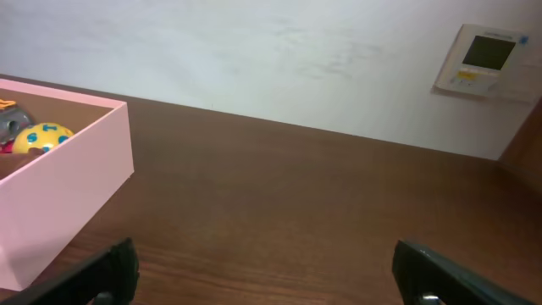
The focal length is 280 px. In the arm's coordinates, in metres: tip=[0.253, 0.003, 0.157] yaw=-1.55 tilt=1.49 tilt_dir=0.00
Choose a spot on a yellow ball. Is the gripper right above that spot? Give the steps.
Yellow ball: pixel (44, 135)
Where the gripper would land: below the picture
Error right in the picture ≈ -0.243 m
Error up in the picture ≈ 0.211 m
Picture right, in the arm's axes = (cos(yaw), sin(yaw)) = (cos(-1.55), sin(-1.55)) = (0.021, -1.000)
Picture up, in the arm's axes = (-sin(yaw), cos(yaw)) = (1.000, 0.021)
Move = error right × picture right + error up × picture up = -0.243 × (0.021, -1.000) + 0.211 × (1.000, 0.021) = (0.206, 0.247) m
Goal = tip + move = (0.253, 0.003) + (0.206, 0.247) = (0.459, 0.250) m
Distance to move = √(0.206² + 0.247²) = 0.322 m
Lined up (within 0.02 m)? 0.322 ≥ 0.02, so no
